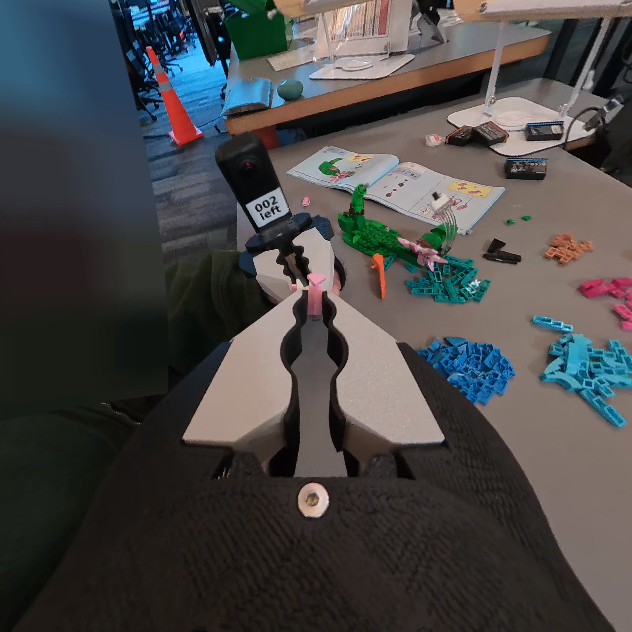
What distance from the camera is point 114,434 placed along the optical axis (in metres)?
0.281

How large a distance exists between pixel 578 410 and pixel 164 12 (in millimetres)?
7605

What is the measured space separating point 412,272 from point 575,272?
0.179 m

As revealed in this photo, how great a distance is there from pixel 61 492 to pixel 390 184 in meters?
0.564

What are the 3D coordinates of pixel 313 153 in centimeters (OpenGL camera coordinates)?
(-0.5, 36.9, -60.1)

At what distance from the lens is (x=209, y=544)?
0.045 meters

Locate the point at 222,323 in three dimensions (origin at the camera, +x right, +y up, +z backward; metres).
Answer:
(-0.108, -0.009, -0.307)

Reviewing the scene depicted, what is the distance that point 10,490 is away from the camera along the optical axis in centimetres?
20.1

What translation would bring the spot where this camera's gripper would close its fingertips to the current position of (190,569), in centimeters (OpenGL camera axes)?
(-2.0, -5.4, 11.1)

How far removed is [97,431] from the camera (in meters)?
0.269

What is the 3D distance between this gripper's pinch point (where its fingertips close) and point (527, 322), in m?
0.263

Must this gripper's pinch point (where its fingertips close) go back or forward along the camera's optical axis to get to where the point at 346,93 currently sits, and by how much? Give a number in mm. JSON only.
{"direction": "forward", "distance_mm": 437}

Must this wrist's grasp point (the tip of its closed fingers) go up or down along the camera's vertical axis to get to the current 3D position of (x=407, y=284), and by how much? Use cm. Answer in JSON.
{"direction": "up", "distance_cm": 2.6}

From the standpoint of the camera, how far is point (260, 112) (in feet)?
1.934

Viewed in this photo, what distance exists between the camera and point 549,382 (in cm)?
24.7

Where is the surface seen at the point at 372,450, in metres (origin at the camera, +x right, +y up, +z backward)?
(0.014, -0.034, -0.067)

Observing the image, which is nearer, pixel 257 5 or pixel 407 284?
pixel 407 284

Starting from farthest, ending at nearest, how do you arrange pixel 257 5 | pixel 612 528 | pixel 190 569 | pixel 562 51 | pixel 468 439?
1. pixel 257 5
2. pixel 562 51
3. pixel 612 528
4. pixel 468 439
5. pixel 190 569

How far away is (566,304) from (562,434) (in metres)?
0.146

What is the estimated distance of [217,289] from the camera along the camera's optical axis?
0.296 meters

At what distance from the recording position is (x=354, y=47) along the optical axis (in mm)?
692

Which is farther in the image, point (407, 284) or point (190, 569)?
point (407, 284)

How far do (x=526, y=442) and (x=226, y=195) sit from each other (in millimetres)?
2223

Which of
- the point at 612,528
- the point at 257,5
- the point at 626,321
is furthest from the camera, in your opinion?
the point at 257,5

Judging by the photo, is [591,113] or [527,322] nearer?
[527,322]

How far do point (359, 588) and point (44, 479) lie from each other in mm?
306

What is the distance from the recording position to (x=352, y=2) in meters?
0.515
